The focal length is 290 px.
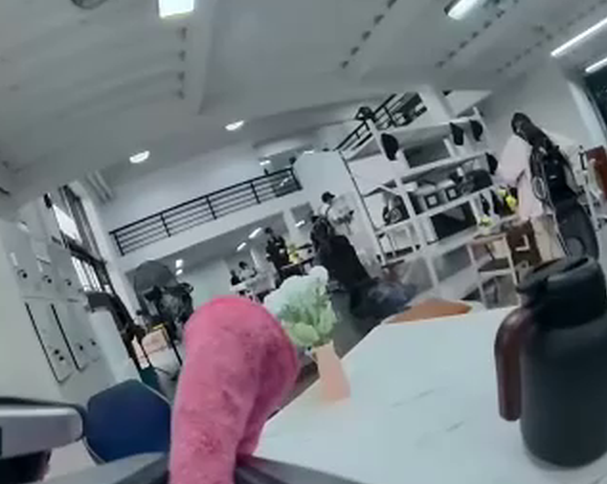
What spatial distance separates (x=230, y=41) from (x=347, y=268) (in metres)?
2.285

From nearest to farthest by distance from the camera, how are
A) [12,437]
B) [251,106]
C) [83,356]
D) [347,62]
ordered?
[12,437]
[83,356]
[251,106]
[347,62]

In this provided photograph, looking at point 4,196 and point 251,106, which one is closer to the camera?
point 4,196

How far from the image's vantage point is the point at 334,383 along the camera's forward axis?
1.977 feet

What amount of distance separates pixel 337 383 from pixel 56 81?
2.497m

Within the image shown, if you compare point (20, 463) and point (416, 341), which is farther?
point (416, 341)

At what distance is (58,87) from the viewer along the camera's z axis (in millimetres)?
1575

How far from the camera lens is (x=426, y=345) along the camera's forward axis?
0.754 m

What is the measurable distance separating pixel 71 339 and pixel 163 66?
2.247 meters

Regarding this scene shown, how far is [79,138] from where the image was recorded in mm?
2194

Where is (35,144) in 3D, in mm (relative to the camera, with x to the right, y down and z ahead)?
(-2214, -1029, 1845)

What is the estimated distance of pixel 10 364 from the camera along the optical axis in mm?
799

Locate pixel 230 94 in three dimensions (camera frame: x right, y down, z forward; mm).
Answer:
(-667, -1570, 2950)

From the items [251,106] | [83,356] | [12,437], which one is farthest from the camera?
[251,106]

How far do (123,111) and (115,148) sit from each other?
0.350 m

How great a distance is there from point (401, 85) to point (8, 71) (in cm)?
431.3

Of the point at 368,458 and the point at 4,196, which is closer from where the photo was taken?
the point at 368,458

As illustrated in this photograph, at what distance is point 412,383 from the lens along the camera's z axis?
1.924 ft

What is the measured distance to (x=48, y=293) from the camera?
3.907 ft

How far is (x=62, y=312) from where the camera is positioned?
1256 millimetres

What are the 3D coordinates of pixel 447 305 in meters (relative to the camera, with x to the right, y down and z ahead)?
(1.161, 0.452, 2.332)

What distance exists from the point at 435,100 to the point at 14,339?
17.511 feet

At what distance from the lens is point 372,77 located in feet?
12.641
